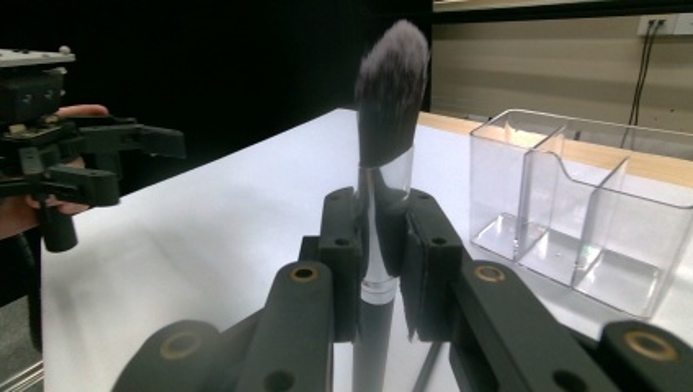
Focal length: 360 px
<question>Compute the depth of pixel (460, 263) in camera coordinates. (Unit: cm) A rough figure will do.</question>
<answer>That's 7 centimeters.</answer>
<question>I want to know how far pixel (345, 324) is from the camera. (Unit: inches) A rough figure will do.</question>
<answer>Roughly 3 inches.</answer>
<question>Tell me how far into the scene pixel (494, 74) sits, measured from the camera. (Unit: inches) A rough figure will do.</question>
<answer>I'd say 59 inches.</answer>
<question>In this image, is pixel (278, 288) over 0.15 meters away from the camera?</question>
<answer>No.</answer>
